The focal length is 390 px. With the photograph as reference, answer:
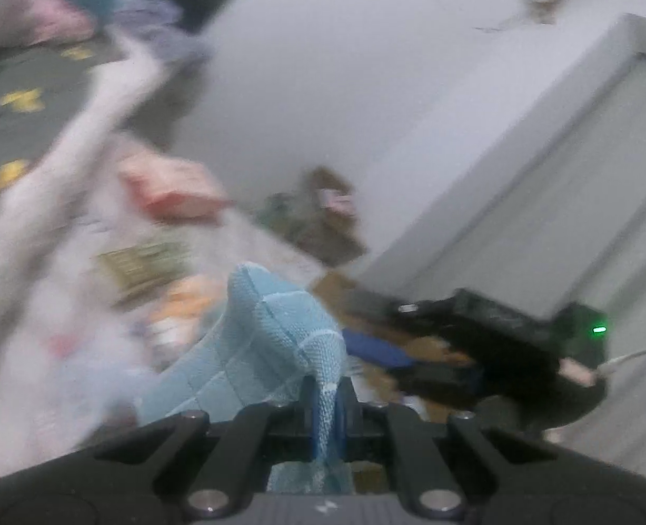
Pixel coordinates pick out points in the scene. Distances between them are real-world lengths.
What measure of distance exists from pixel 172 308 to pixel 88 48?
0.856m

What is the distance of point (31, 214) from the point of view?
28.2 centimetres

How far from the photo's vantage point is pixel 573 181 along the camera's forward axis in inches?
61.98

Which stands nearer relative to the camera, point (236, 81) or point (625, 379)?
point (625, 379)

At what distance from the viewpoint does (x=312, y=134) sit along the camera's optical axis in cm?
205.0

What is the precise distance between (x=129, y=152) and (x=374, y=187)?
5.392ft

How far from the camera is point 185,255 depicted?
486 mm

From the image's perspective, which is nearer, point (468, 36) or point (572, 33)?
point (572, 33)

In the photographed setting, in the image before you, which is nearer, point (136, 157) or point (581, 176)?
point (136, 157)

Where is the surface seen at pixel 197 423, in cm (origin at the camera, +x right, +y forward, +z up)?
(-3.0, 8.3, -3.8)

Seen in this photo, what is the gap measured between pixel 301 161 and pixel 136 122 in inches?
36.76

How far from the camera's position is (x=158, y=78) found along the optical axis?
3.545 feet

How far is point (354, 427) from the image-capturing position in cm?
9.3

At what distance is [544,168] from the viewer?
5.619ft

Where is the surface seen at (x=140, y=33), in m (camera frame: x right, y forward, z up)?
(-0.717, 1.230, 0.919)

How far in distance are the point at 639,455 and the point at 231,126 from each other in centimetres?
235.9

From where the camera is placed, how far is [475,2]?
174.6cm
